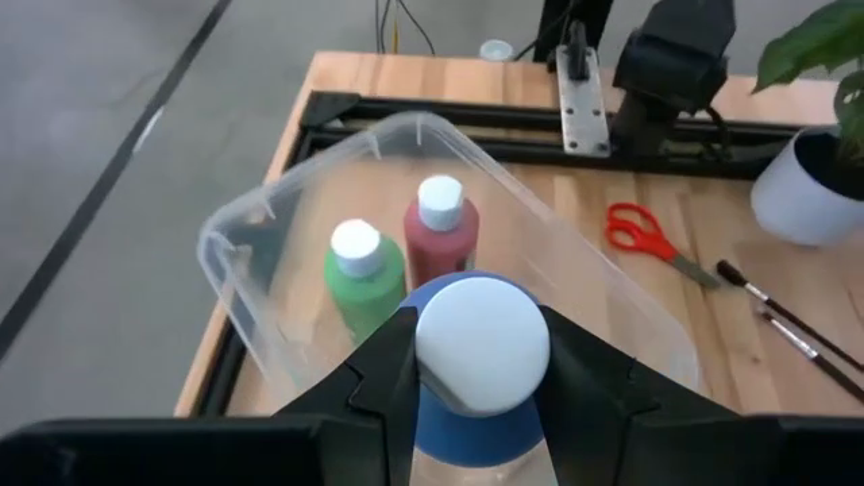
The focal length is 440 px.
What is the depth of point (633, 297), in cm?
23.7
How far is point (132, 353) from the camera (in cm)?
126.7
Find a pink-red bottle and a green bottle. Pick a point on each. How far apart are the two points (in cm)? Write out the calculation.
Pink-red bottle: pixel (442, 218), depth ≈ 25.9 cm
Green bottle: pixel (365, 265), depth ≈ 24.3 cm
Offset in the image plane ≈ 5.1 cm
Depth offset = 25.9 - 24.3 = 1.6 cm
Total distance = √(offset in the image plane² + depth offset²) = √(5.1² + 1.6²) = 5.3 cm
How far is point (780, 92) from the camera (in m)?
0.540
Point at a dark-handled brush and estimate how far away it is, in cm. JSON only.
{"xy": [731, 274], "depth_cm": 40.7}
